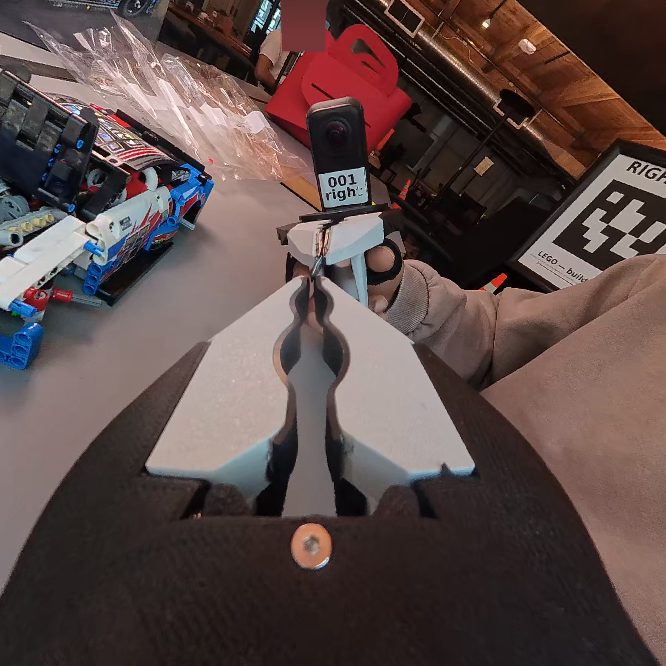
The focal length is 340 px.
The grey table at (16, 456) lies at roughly 13.0 cm from the camera.
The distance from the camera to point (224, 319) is 26.3 cm.
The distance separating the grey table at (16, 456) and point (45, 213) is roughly 12.6 cm.
